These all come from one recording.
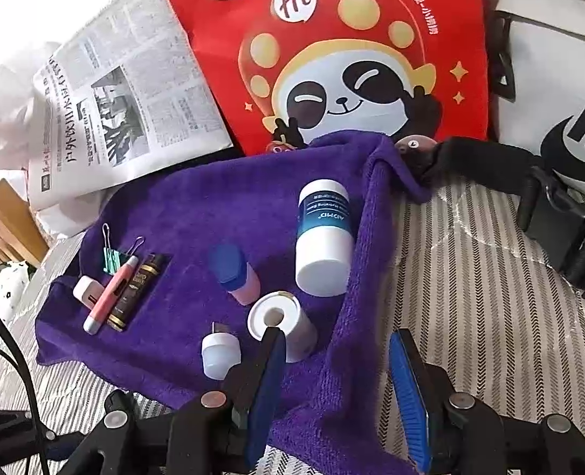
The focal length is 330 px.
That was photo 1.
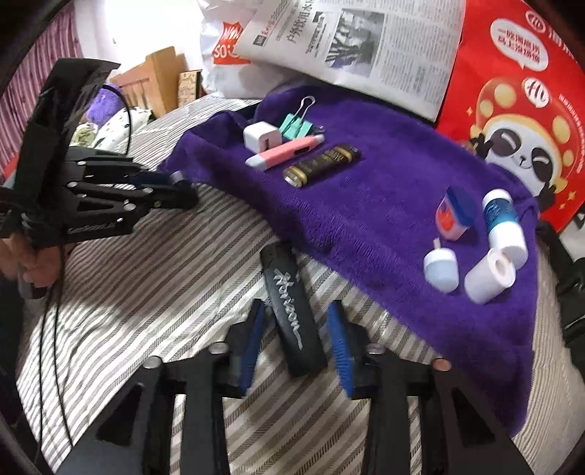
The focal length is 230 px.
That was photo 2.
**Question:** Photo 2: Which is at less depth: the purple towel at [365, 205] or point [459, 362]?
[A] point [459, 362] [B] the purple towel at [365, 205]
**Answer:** [A] point [459, 362]

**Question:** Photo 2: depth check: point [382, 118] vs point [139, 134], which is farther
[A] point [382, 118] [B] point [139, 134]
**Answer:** [B] point [139, 134]

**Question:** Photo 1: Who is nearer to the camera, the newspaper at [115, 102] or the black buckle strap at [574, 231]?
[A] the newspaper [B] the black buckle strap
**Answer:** [B] the black buckle strap

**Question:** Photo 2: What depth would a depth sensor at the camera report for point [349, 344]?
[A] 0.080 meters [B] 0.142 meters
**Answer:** [A] 0.080 meters

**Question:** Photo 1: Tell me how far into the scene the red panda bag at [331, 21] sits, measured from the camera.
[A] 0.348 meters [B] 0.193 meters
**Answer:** [B] 0.193 meters

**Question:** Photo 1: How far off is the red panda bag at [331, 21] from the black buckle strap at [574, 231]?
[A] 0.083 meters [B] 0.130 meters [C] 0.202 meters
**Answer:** [C] 0.202 meters

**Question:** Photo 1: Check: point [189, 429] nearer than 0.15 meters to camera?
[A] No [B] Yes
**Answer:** [B] Yes

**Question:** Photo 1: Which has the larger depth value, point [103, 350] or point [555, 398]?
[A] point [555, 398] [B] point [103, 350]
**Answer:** [B] point [103, 350]

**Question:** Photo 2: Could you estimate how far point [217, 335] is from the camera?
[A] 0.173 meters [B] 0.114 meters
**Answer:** [B] 0.114 meters

